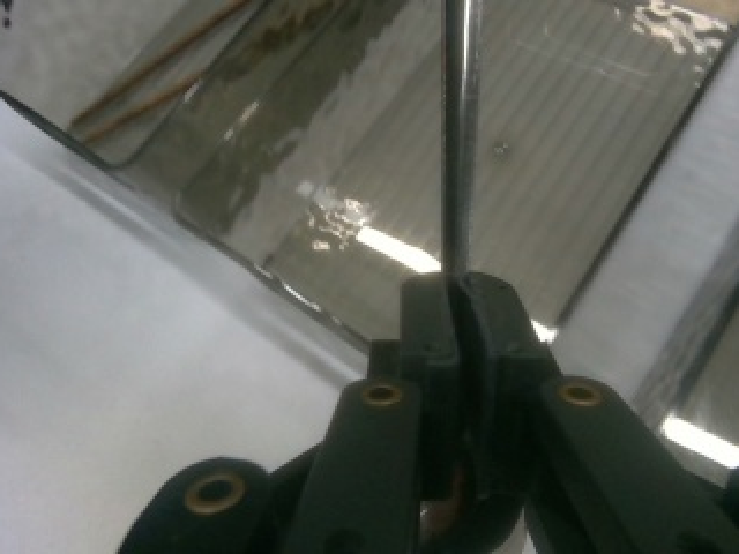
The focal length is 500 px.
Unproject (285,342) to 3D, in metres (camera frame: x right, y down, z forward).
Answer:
(-0.042, 0.034, 0.259)

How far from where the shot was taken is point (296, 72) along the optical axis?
230mm

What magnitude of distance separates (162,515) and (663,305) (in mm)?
227

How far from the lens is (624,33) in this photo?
271 mm

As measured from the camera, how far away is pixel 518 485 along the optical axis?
7.8 centimetres

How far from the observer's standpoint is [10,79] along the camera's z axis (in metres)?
0.307

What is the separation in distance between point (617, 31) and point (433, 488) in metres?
0.292

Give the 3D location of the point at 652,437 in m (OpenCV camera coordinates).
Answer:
(0.036, 0.020, 0.061)

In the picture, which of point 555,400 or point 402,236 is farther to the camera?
point 402,236

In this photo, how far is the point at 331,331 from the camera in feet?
0.822

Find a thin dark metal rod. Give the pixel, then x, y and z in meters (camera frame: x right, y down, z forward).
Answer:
(456, 128), at (0.016, -0.027, 0.091)

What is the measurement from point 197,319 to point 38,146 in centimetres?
18.6

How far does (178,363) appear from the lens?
27.0cm

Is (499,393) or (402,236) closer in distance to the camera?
(499,393)

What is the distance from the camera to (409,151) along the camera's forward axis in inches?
10.95

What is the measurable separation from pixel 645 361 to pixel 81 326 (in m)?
0.295

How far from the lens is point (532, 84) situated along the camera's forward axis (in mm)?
274

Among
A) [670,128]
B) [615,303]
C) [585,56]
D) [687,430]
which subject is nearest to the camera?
[687,430]
